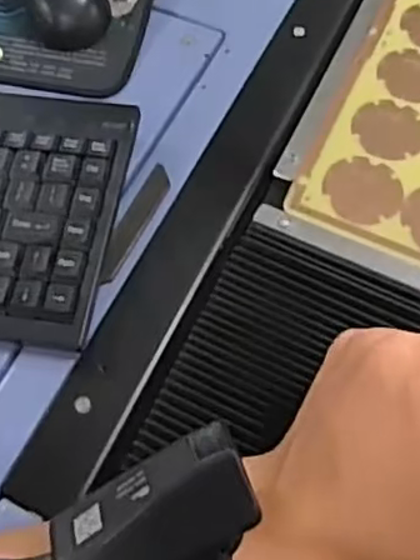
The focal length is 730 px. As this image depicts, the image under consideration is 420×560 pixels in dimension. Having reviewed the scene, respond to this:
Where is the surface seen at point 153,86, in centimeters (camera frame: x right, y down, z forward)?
(-3.7, -12.5, 46.2)

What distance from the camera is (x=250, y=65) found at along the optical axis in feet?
1.544

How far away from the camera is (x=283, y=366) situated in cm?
38.1

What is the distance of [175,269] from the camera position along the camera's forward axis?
40.8 cm

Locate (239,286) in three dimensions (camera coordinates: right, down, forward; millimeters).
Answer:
(15, 2, 397)

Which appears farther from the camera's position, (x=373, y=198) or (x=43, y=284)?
(x=373, y=198)

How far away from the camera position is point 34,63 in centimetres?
47.4

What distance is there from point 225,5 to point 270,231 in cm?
18.4

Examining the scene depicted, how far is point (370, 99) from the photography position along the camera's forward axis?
1.480 feet

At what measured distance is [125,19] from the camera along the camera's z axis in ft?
1.590

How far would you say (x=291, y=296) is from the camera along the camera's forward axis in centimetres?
39.5

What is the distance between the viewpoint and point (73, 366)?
15.10 inches

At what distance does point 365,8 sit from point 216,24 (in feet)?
0.343

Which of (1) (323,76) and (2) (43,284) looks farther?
(1) (323,76)

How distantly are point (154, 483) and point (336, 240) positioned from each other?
19.5 cm

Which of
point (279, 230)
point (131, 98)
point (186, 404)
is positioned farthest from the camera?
point (131, 98)

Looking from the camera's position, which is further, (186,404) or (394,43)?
(394,43)

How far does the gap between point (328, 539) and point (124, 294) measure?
6.60 inches

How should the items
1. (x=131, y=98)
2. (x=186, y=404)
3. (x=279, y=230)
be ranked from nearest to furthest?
(x=186, y=404) → (x=279, y=230) → (x=131, y=98)

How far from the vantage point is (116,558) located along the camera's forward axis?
10.23 inches

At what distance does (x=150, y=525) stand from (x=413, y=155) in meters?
0.272

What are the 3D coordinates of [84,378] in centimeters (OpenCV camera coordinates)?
(-6.3, 4.7, 38.1)

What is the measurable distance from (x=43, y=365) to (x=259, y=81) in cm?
22.0
